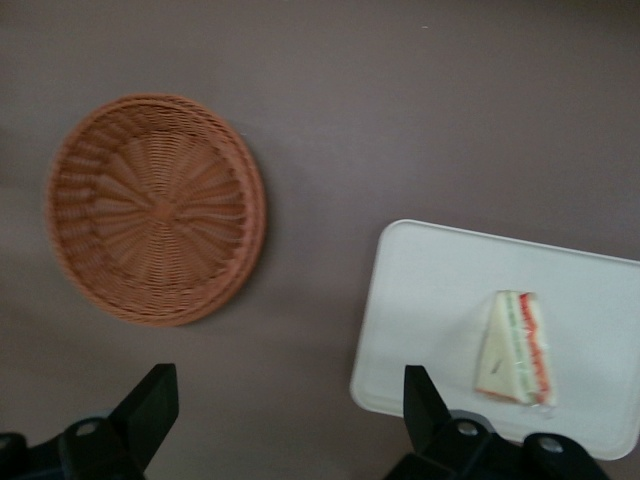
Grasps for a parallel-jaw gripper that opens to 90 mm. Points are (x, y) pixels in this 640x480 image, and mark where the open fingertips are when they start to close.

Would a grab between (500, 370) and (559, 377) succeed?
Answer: Yes

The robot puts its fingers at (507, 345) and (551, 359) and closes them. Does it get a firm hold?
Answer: Yes

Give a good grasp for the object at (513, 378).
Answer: [[499, 362], [559, 378]]

